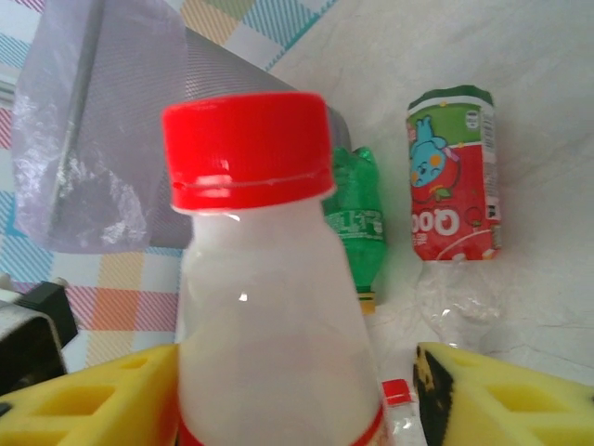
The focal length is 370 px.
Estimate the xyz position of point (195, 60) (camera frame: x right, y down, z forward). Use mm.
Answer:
(-84, -141, 314)

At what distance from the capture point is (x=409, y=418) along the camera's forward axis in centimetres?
30.7

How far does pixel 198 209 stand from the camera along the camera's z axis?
3.01 inches

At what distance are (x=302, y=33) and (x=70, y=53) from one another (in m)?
0.431

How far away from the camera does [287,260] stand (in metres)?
0.077

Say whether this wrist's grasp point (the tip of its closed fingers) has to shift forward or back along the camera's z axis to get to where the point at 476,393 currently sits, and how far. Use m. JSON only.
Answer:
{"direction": "back", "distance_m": 0.028}

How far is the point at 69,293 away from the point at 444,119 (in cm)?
76.9

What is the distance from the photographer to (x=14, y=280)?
2.255 ft

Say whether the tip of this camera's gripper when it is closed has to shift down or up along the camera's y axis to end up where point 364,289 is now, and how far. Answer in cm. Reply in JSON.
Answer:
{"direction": "down", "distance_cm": 2.5}

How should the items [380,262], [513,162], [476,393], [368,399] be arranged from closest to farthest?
[476,393], [368,399], [513,162], [380,262]

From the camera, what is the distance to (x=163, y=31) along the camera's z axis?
0.990ft

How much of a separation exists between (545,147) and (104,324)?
0.809 m

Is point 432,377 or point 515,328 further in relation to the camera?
point 515,328

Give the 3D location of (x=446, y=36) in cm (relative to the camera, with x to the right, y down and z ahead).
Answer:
(14.8, -17.9, 34.6)

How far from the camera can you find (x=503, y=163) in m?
0.281

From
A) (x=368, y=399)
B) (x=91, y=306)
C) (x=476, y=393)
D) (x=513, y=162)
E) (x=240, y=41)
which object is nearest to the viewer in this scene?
(x=476, y=393)

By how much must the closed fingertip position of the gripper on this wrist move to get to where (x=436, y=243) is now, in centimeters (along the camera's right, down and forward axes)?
(9.7, -2.2, 15.7)

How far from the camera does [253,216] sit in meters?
0.075

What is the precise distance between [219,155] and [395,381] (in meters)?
0.272

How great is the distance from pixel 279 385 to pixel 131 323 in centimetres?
81.7

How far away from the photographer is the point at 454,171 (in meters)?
0.248

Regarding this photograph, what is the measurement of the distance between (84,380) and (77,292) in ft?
2.600

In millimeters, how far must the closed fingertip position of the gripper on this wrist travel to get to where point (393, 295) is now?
269

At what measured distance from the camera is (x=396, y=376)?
12.76 inches

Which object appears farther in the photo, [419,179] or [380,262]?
[380,262]

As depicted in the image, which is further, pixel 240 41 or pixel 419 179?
pixel 240 41

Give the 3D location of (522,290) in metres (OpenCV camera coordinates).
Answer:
(0.162, 0.046, 0.254)
